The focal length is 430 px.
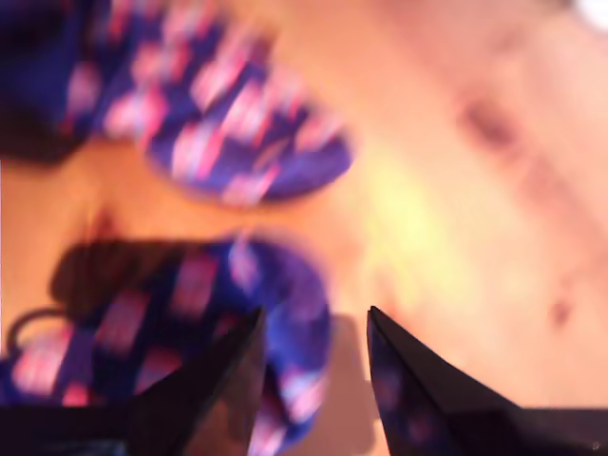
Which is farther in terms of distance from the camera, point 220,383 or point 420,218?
point 420,218

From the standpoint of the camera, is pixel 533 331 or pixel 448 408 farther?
pixel 533 331

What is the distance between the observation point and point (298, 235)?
0.207 m

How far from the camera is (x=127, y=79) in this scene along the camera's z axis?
17.5 cm

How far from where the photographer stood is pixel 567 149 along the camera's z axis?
10.48 inches

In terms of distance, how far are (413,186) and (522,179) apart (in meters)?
0.070

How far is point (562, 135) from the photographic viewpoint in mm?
269

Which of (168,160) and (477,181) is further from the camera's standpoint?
(477,181)

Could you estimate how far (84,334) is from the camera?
167mm

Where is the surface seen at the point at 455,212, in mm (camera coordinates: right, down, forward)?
(78, -8, 233)

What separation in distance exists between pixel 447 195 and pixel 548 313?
0.268 feet

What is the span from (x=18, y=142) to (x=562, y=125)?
296 millimetres

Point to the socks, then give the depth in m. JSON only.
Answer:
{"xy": [237, 142], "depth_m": 0.174}

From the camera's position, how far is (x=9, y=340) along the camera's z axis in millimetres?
165

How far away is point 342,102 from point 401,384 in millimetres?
171

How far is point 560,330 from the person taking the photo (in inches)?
9.03

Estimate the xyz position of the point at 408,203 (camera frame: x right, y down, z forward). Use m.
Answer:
(0.052, -0.013, 0.227)

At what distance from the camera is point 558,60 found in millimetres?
286
